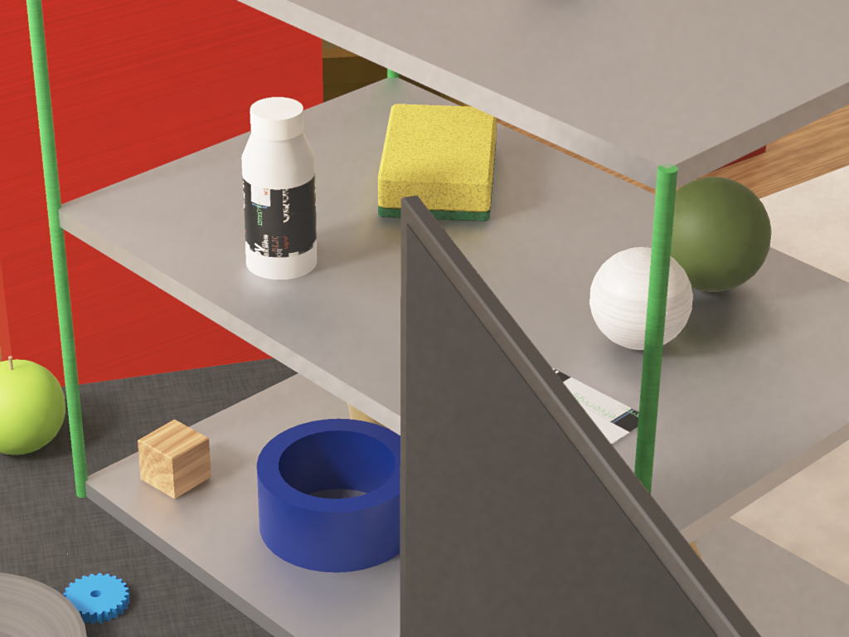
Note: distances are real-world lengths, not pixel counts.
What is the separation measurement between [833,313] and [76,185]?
160.4 centimetres

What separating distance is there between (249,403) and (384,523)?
21.0 cm

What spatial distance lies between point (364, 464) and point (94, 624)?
0.690ft

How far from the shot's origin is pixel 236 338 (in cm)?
288.5

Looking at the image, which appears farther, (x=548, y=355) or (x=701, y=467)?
(x=548, y=355)

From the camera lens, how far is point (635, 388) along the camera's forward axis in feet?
3.595

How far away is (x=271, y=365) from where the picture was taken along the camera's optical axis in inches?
59.93

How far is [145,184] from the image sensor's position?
1293 millimetres

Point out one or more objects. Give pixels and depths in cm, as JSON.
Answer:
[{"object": "ball", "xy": [629, 298], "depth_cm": 109.4}]

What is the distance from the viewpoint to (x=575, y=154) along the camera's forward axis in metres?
3.781

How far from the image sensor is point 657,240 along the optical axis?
87.4cm

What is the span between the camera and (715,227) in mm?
1141

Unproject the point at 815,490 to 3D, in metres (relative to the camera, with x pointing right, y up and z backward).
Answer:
(0.269, -0.119, -1.393)

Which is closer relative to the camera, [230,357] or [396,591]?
[396,591]

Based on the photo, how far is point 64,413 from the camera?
1416 mm

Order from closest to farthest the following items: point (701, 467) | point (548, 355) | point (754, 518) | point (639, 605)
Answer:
point (639, 605) → point (701, 467) → point (548, 355) → point (754, 518)

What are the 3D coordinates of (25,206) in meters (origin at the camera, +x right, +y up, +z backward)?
(-0.508, 0.142, -2.573)

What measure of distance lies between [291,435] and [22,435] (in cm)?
19.5
